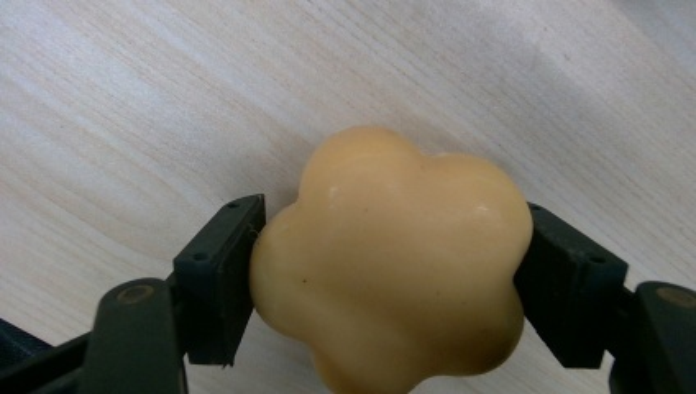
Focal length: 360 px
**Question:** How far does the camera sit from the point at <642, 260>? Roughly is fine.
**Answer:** 12 cm

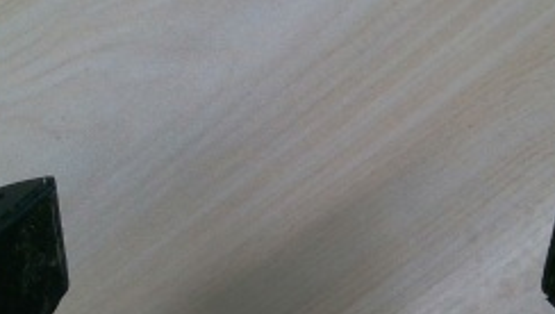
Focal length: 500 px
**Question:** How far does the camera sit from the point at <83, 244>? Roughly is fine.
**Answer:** 14 cm

